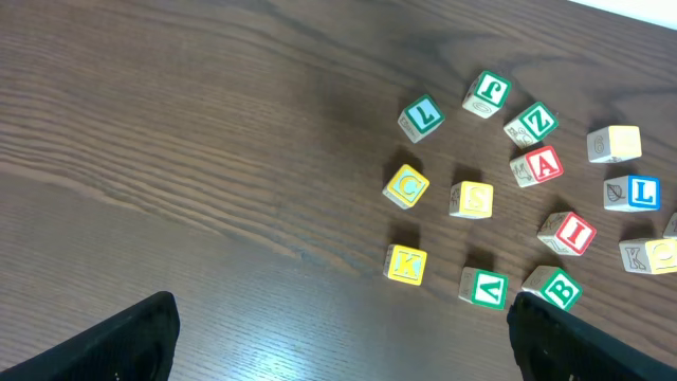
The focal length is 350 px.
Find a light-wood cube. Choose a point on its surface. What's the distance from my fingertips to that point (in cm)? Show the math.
Where the fingertips would meet: pixel (337, 312), depth ≈ 9.5 cm
Light-wood cube: pixel (567, 233), depth ≈ 31.2 cm
Forward = object depth - fingertip depth = 31.2 - 9.5 = 21.7 cm
Right of the fingertips ≈ 20.8 cm
Down from the fingertips ≈ 0.5 cm
Distance = √(forward² + right² + down²) = √(21.7² + 20.8² + 0.5²) = 30.1 cm
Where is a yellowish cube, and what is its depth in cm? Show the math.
Location: (405, 188)
Edges: (394, 202), (417, 172)
Apparent span = √((417 - 394)² + (202 - 172)²) = 38 px
Actual span ≈ 3.5 cm
Depth = focal length × actual span / apparent span = 350 × 3.5 / 38 = 32.2 cm
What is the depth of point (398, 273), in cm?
30.3
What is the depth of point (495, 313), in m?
0.329
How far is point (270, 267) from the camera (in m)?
0.330
